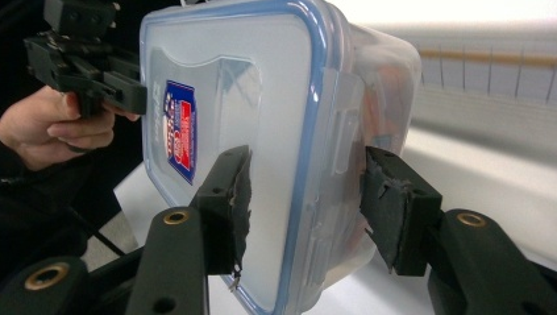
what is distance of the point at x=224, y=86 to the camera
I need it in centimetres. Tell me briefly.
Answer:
That's 12.0 centimeters.
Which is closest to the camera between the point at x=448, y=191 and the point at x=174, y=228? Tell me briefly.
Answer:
The point at x=174, y=228 is in front.
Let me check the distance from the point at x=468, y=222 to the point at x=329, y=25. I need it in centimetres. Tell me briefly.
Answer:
I get 5.8 centimeters.
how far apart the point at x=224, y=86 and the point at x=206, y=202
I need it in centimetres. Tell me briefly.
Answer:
roughly 6.8 centimeters
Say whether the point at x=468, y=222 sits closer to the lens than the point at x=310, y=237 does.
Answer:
yes
